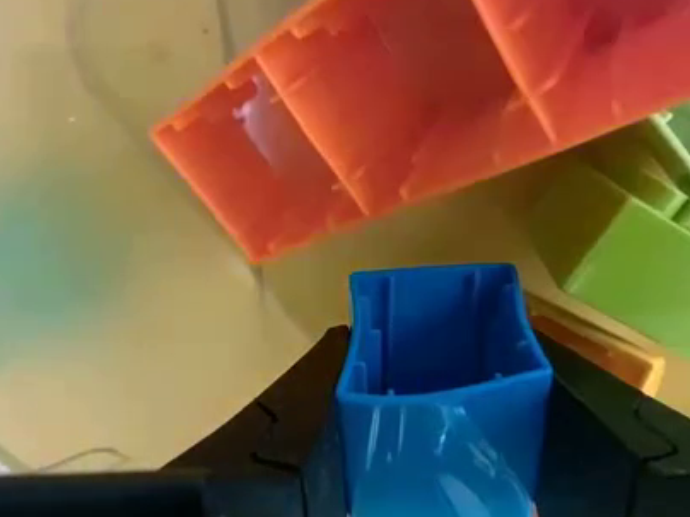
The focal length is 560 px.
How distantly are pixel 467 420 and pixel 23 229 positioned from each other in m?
0.110

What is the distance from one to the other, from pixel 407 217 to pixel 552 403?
5.9 cm

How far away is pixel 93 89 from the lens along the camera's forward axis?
12.0 centimetres

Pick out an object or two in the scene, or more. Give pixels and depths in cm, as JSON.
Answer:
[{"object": "blue block", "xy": [443, 408], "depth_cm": 7.6}]

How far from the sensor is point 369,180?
8.9 centimetres

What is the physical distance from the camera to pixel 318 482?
67 millimetres

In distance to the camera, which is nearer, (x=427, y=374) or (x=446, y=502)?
(x=446, y=502)

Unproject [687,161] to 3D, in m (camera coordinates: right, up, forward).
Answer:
(0.056, 0.016, 0.086)

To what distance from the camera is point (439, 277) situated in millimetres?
99

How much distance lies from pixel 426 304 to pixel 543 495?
0.037 m

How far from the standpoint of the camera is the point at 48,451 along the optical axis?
0.518 ft

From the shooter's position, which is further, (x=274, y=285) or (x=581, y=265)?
(x=274, y=285)

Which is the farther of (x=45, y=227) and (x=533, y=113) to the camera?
(x=45, y=227)

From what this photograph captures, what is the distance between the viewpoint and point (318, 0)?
0.074 meters

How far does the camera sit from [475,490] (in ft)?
0.270

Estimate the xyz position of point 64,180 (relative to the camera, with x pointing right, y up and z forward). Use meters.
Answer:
(-0.062, 0.017, 0.128)

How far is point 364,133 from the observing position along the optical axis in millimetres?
88
